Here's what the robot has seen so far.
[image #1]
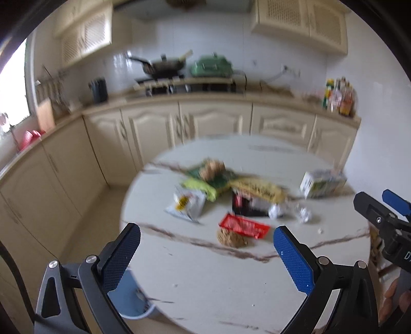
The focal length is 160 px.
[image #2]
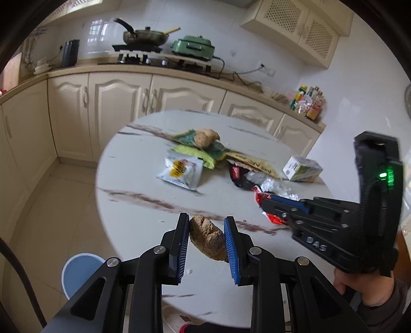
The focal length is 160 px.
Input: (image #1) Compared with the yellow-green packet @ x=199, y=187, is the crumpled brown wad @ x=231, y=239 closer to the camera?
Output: Yes.
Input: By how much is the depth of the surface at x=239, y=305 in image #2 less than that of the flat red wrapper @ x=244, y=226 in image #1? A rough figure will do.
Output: 9 centimetres.
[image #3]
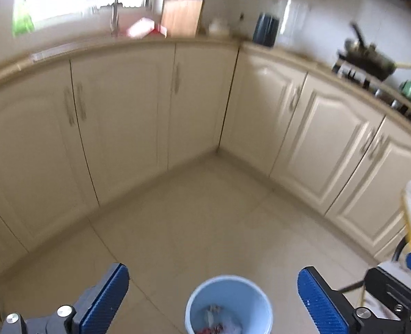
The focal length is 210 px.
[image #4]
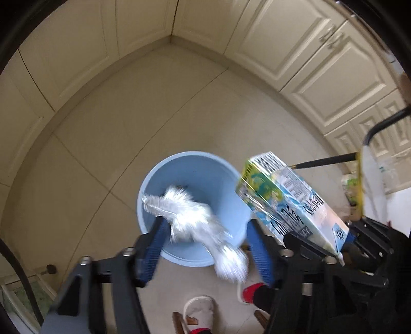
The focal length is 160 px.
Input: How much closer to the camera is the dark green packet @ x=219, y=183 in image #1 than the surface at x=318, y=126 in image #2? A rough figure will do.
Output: 64 centimetres.
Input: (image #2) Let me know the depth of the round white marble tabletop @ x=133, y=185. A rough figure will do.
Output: About 24 centimetres.
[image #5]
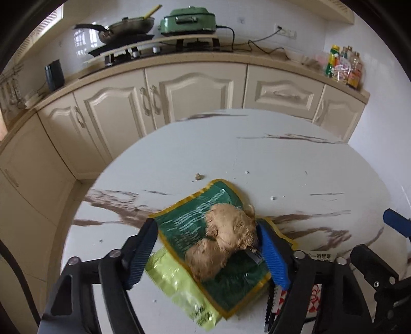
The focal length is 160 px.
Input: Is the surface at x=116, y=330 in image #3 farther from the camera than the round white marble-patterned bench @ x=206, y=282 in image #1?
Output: Yes.
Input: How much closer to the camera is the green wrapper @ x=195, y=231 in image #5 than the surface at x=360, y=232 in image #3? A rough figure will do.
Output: 78 centimetres.
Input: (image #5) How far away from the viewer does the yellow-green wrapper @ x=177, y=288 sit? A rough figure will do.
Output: About 9 centimetres.
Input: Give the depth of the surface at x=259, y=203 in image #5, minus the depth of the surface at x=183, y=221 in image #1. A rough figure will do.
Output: -11 centimetres.
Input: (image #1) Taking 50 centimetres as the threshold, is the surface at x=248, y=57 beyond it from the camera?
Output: Yes.
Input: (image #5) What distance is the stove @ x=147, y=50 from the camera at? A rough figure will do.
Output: About 48 centimetres.
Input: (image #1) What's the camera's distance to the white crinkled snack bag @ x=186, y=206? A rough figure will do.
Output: About 28 centimetres.
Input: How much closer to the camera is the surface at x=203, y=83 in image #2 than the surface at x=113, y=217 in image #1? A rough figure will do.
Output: 29 centimetres.
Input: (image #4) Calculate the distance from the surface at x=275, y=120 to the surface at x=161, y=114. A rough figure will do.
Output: About 60 centimetres.
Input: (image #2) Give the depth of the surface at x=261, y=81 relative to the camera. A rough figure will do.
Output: About 121 centimetres.
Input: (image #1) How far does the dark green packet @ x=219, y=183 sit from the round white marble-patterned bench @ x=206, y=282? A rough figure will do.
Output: About 19 centimetres.
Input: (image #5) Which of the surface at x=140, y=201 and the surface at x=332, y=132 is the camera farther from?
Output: The surface at x=332, y=132.
